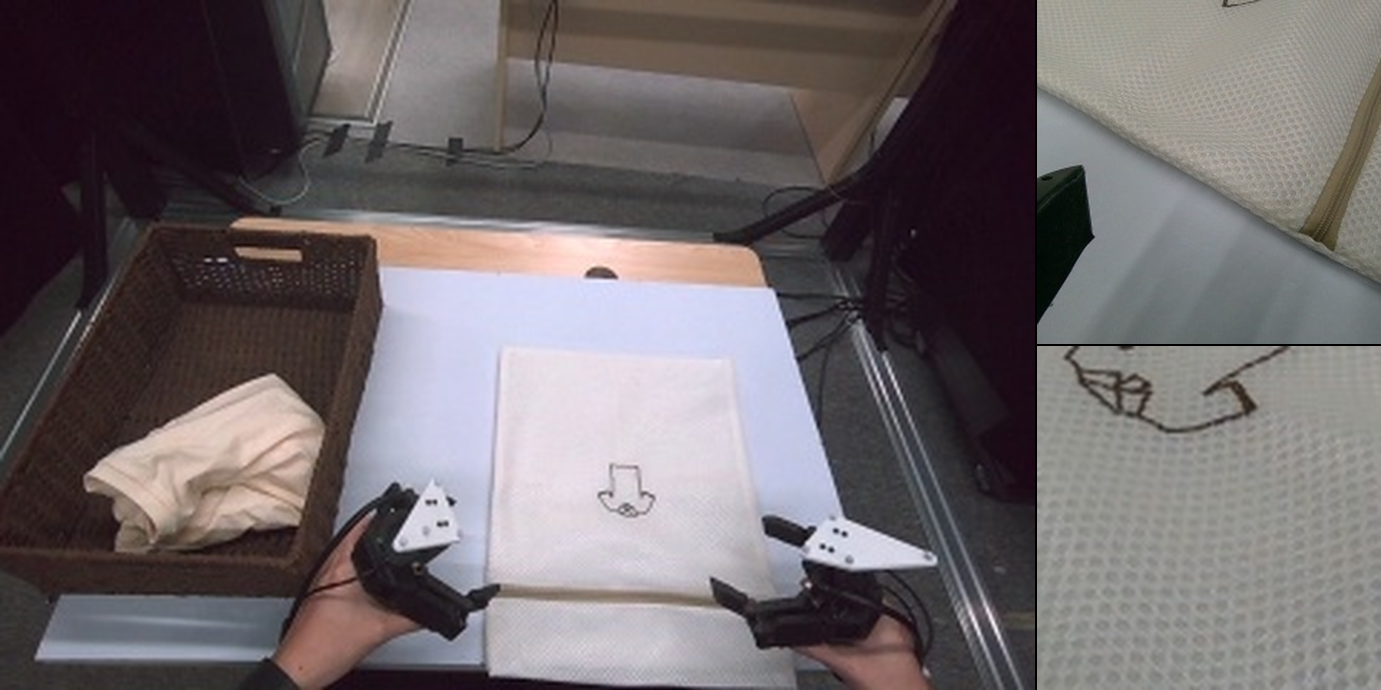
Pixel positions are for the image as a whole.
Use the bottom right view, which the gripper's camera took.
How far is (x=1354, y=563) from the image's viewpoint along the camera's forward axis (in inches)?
6.72

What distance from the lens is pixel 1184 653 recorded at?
16.2 centimetres

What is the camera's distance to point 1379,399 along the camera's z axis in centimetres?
20.1

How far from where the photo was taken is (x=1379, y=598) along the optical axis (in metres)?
0.164

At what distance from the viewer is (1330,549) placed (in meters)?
0.174

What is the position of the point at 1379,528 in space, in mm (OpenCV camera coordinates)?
(39, 3, 175)

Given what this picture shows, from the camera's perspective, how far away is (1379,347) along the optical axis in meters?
0.213

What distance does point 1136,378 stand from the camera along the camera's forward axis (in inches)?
8.35

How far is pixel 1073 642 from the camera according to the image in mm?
164
